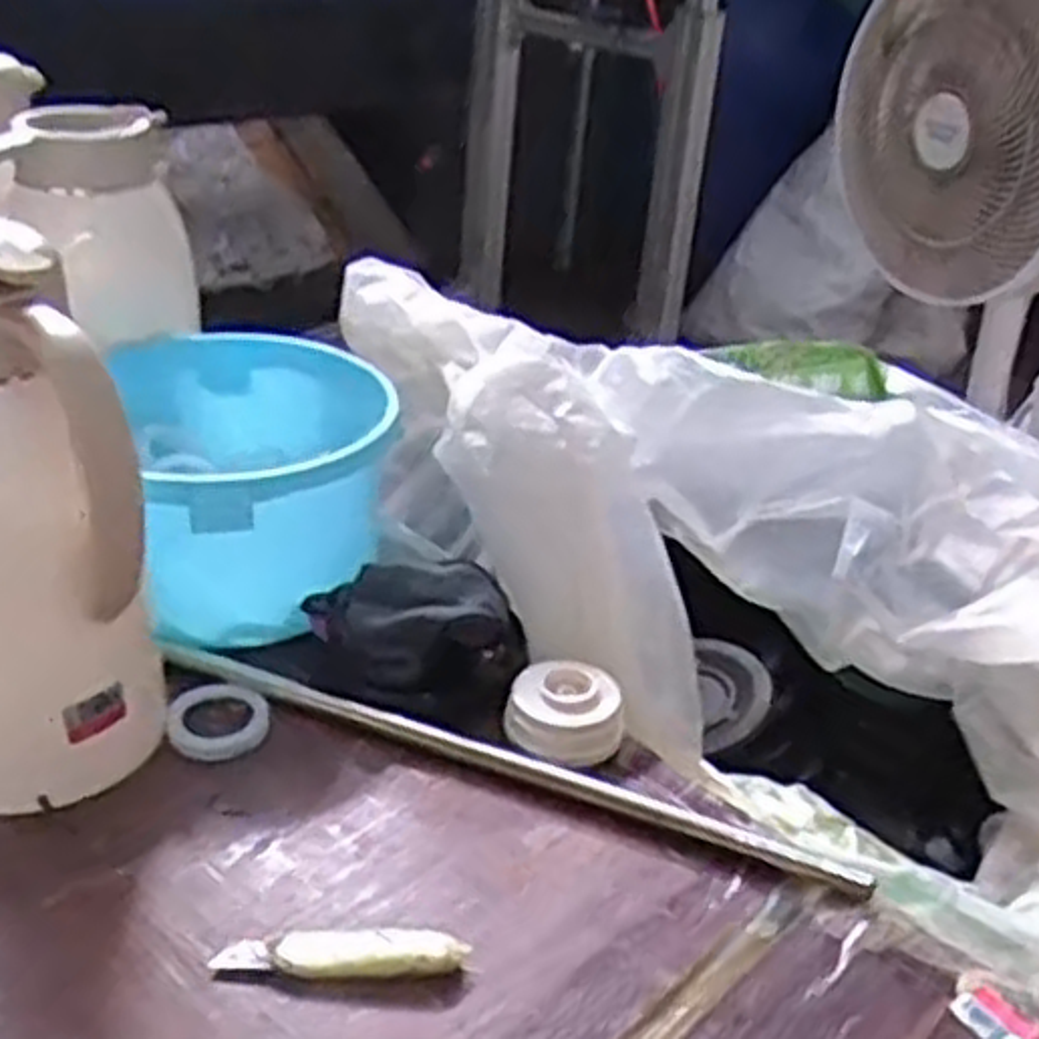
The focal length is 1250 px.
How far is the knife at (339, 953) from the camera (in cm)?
57.4
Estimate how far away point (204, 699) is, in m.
0.714
